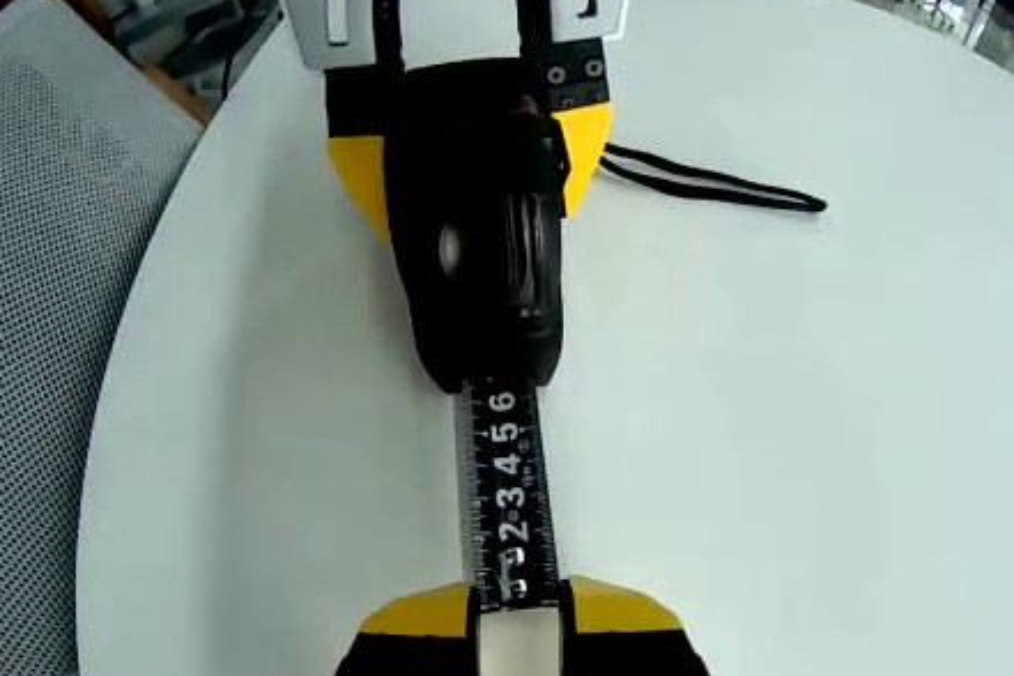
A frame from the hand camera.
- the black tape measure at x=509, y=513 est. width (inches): 0.9
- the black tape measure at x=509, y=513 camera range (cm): 12.9
